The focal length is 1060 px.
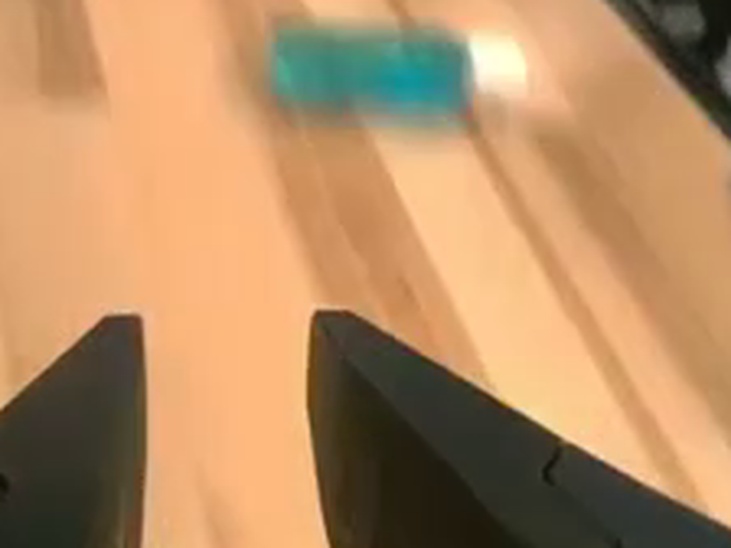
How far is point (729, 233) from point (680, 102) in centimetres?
7.3

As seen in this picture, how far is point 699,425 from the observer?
1.065ft

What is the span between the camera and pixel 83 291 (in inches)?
11.60

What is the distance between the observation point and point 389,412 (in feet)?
0.277

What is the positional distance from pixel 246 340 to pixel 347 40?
0.132 m

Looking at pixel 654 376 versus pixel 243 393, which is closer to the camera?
pixel 243 393

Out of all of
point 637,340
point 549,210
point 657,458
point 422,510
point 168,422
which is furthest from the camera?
point 549,210

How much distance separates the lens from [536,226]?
36.6 cm

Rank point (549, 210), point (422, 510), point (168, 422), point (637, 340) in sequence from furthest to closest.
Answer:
1. point (549, 210)
2. point (637, 340)
3. point (168, 422)
4. point (422, 510)

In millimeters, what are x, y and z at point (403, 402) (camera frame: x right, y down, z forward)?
(2, 10, 86)

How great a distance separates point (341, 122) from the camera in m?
0.379

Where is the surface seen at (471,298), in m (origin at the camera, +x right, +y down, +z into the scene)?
(0.030, 0.007, 0.336)

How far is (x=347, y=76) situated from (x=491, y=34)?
9.0 centimetres

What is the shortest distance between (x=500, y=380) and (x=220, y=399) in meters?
0.082

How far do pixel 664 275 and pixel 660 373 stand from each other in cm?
4.2

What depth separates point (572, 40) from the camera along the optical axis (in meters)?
0.456

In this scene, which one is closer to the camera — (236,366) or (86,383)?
(86,383)

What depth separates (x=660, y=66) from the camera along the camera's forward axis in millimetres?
457

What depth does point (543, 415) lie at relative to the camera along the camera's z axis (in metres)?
0.311

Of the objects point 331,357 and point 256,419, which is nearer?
point 331,357

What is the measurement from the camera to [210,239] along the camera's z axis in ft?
1.058

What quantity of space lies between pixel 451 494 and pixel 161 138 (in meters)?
0.291

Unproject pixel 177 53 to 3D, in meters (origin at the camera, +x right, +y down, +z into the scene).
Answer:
(-0.070, -0.082, 0.383)
